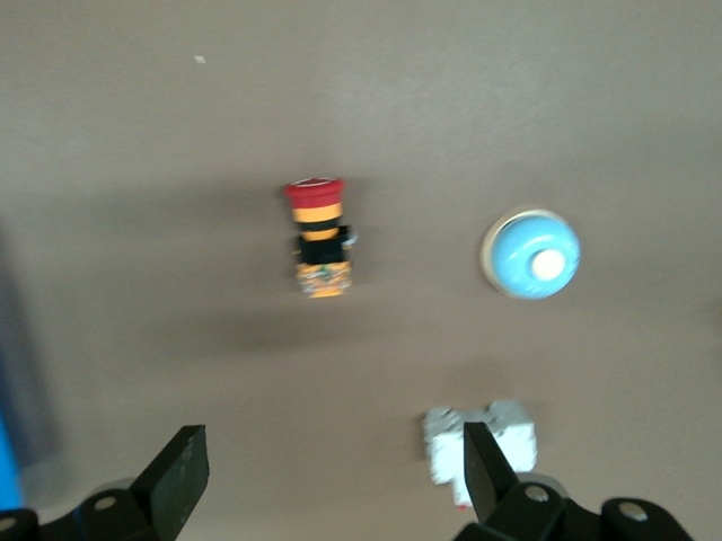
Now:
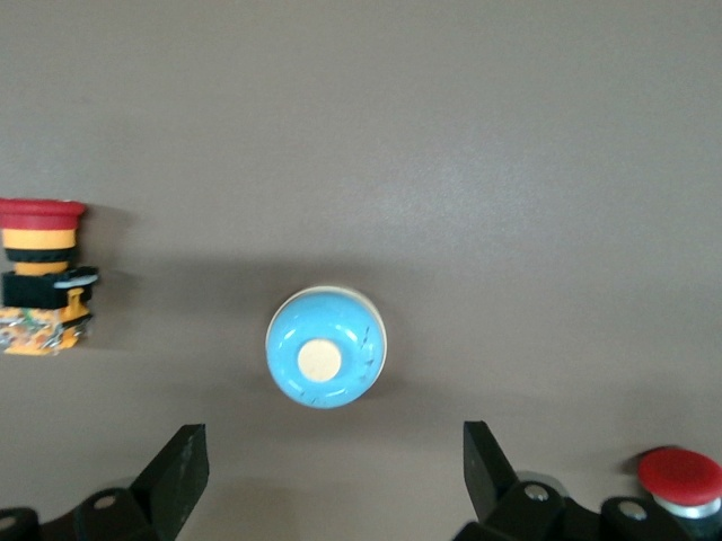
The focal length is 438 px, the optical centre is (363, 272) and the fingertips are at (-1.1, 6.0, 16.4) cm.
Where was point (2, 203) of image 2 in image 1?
[295, 190]
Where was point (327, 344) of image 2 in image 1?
[552, 252]
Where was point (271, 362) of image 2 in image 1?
[501, 273]
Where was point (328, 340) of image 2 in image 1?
[551, 249]
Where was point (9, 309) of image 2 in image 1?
[312, 266]
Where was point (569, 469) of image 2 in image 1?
[700, 311]
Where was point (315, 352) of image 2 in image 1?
[544, 259]
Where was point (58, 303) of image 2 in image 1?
[345, 257]
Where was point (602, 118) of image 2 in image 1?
out of view
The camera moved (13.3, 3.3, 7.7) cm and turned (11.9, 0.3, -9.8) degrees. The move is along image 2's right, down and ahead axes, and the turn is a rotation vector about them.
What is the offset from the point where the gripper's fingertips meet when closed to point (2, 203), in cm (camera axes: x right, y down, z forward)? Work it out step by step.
Match in image 1: (295, 190)
Lens distortion: small
Corrected for the turn = (295, 190) rotated by (-11.9, -0.3, 9.8) degrees = (301, 271)
Parallax in x = 301 − 2 = 299 px
Pixels from centre = 301 − 363 = -62 px
Depth = (focal length × move right − pixels from centre × move ahead) / parallax = (438 × 13.3 − (-62) × 7.7) / 299 = (5825.4 − (-477.4)) / 299 = 6302.8 / 299 = 21.1 cm
Right of the camera ≈ -17.6 cm
Down from the camera ≈ -3.4 cm
Offset = (right, down, depth) − fingertips = (-17.6, -3.4, 21.1) − (-1.1, 6.0, 16.4) = (-16.5, -9.4, 4.7) cm
Would closing now pinch that exact spot? no
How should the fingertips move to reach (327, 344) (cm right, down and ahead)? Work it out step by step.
Match in image 1: (552, 252)
Lens distortion: small
Corrected for the turn = (552, 252) rotated by (-11.9, -0.3, 9.8) degrees = (546, 376)
Parallax in x = 546 − 327 = 219 px
Pixels from centre = 546 − 363 = 183 px
Depth = (focal length × move right − pixels from centre × move ahead) / parallax = (438 × 13.3 − 183 × 7.7) / 219 = (5825.4 − 1409.1) / 219 = 4416.3 / 219 = 20.2 cm
Right of the camera = (x − centre x) × depth / focal length = (327 − 363) × 20.2 / 438 = -1.7 cm
Down from the camera = (y − centre y) × depth / focal length = (344 − 272) × 20.2 / 438 = 3.3 cm
Offset = (right, down, depth) − fingertips = (-1.7, 3.3, 20.2) − (-1.1, 6.0, 16.4) = (-0.6, -2.7, 3.8) cm
Would closing now pinch that exact spot? no
